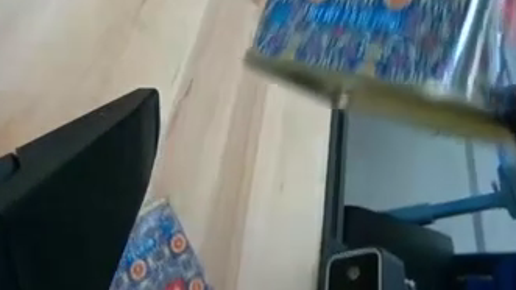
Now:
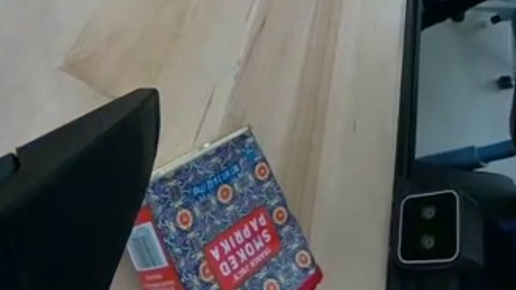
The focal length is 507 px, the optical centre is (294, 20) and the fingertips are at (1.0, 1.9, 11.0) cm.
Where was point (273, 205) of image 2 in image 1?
[189, 277]
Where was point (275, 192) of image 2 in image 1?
[191, 264]
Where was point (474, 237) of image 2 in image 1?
out of view
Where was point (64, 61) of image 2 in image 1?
out of view
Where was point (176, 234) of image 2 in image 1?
out of view
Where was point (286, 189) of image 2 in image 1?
[204, 259]
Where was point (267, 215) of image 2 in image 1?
[183, 289]
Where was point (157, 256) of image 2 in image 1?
out of view
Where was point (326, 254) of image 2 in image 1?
out of view
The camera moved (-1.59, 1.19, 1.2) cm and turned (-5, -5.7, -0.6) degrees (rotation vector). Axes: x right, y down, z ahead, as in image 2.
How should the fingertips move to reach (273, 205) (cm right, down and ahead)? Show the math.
Same point in image 1: (189, 277)
Lens distortion: small
Corrected for the turn = (189, 277) rotated by (5, 5.7, 0.6) degrees = (241, 219)
Disparity in x = 241 - 273 = -32 px
Pixels from centre = 241 - 294 = -53 px
Depth = (focal length * move right - pixels from centre * move ahead) / disparity = (507 * (-1.59) - (-53) * 1.2) / (-32) = (-806.13 - (-63.6)) / (-32) = -742.53 / (-32) = 23.2 cm
Right of the camera = (x - centre x) * depth / focal length = (273 - 294) * 23.2 / 507 = -1.0 cm
Down from the camera = (y - centre y) * depth / focal length = (205 - 20) * 23.2 / 507 = 8.5 cm
Offset = (right, down, depth) - fingertips = (-1.0, 8.5, 23.2) - (1.0, 1.9, 11.0) = (-2.0, 6.6, 12.2) cm
Between the fingers? no
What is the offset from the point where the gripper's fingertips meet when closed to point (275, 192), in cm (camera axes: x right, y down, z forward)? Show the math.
Same point in image 1: (191, 264)
Lens distortion: small
Corrected for the turn = (191, 264) rotated by (5, 5.7, 0.6) degrees = (243, 208)
Disparity in x = 243 - 275 = -32 px
Pixels from centre = 243 - 294 = -51 px
Depth = (focal length * move right - pixels from centre * move ahead) / disparity = (507 * (-1.59) - (-51) * 1.2) / (-32) = (-806.13 - (-61.2)) / (-32) = -744.93 / (-32) = 23.3 cm
Right of the camera = (x - centre x) * depth / focal length = (275 - 294) * 23.3 / 507 = -0.9 cm
Down from the camera = (y - centre y) * depth / focal length = (192 - 20) * 23.3 / 507 = 7.9 cm
Offset = (right, down, depth) - fingertips = (-0.9, 7.9, 23.3) - (1.0, 1.9, 11.0) = (-1.9, 6.0, 12.3) cm
Between the fingers? no
